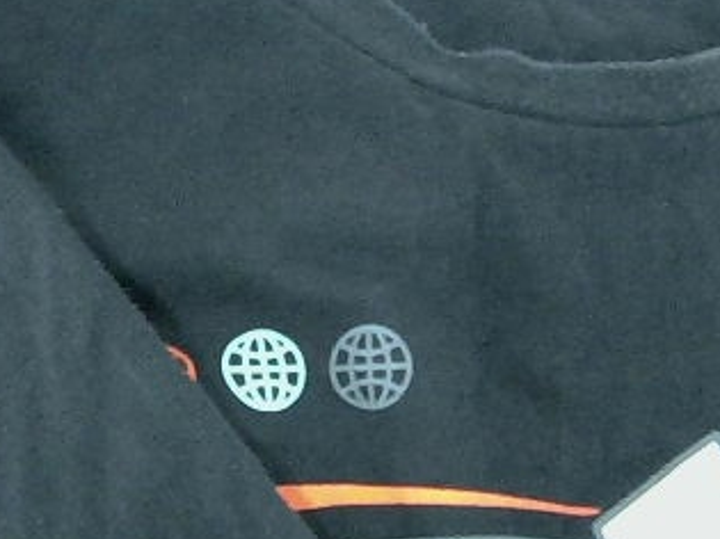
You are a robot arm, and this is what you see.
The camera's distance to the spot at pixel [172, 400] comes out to 22.3 cm.
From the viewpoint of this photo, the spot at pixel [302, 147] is 25.4 cm away.
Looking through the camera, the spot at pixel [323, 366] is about 23.8 cm away.
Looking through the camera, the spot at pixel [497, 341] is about 24.8 cm away.
